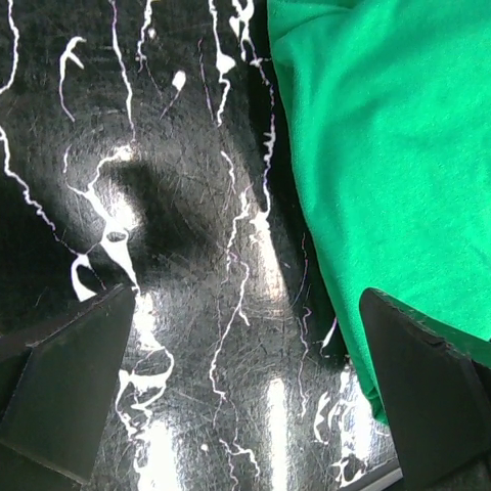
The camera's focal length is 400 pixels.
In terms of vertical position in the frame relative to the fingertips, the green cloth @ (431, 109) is further up.
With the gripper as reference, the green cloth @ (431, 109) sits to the right.
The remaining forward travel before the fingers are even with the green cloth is 8.3 cm.
